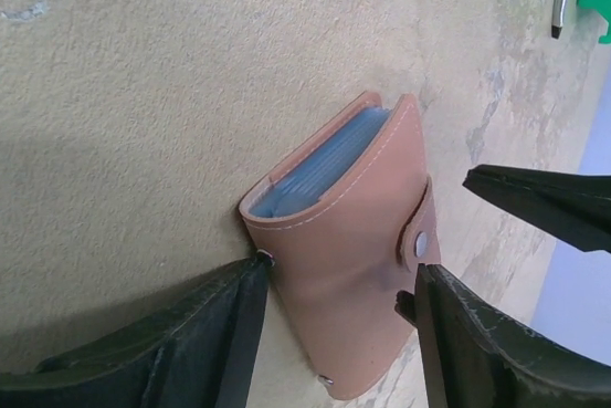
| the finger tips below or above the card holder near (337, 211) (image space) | Below. |
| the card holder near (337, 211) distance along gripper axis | 0.8 centimetres. |
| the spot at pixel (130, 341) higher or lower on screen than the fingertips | Lower. |
